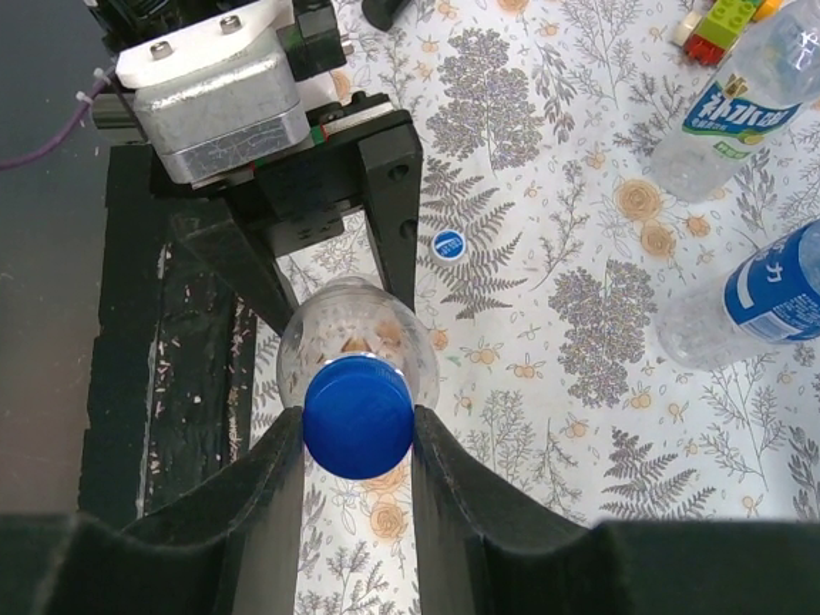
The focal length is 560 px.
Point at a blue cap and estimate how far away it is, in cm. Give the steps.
Pixel: (358, 409)
Edges: (358, 356), (358, 479)
Size in the image = 479 - 356 = 123 px
Physical size ≈ 3.3 cm
Depth = focal length * physical size / size in the image = 560 * 3.3 / 123 = 15.0 cm
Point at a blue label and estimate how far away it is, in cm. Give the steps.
Pixel: (772, 302)
Edges: (768, 247), (776, 341)
Size in the image = sqrt((776 - 768)^2 + (341 - 247)^2) = 94 px
Physical size ≈ 6.0 cm
Depth = focal length * physical size / size in the image = 560 * 6.0 / 94 = 35.7 cm
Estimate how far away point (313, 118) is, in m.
0.202
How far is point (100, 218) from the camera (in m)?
0.516
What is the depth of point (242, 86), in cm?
14.2
